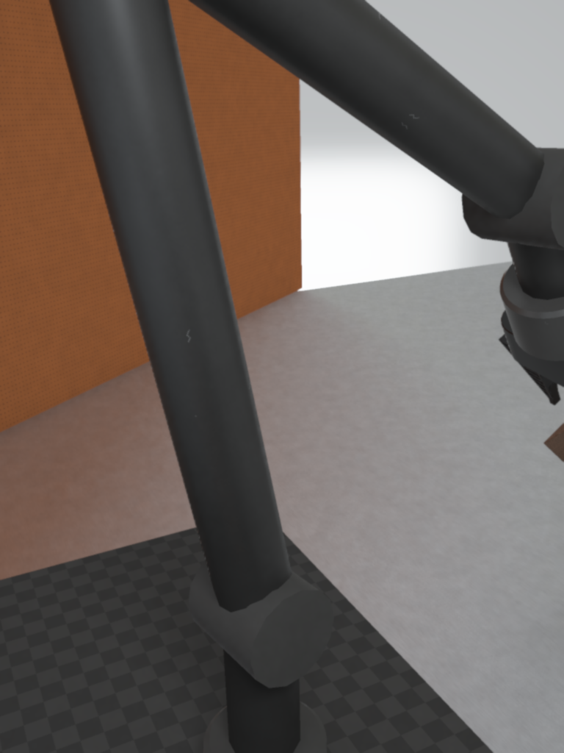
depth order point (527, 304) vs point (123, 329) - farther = point (123, 329)
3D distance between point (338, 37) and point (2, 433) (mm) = 2857
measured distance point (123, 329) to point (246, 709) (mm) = 3205
